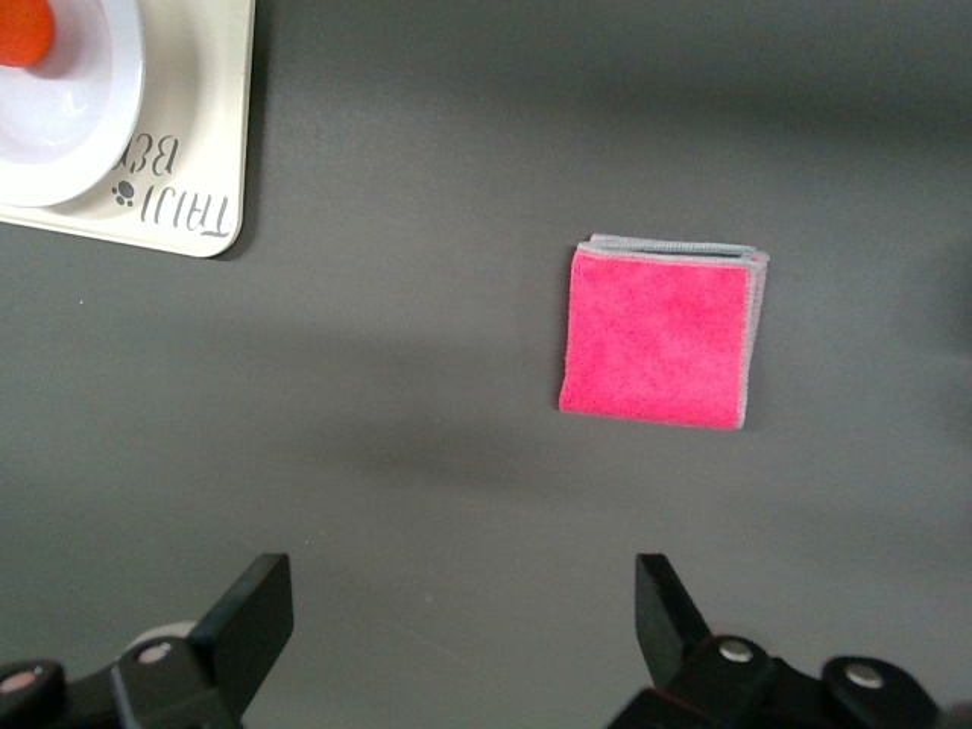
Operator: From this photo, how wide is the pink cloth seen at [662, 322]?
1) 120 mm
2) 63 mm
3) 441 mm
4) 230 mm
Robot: 1
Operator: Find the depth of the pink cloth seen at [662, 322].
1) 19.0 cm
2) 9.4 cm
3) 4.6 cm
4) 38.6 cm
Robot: 4
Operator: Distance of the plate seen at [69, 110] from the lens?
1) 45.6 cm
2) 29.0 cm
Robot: 1
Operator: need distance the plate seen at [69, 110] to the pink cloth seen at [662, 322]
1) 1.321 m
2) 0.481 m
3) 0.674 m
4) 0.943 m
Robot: 2
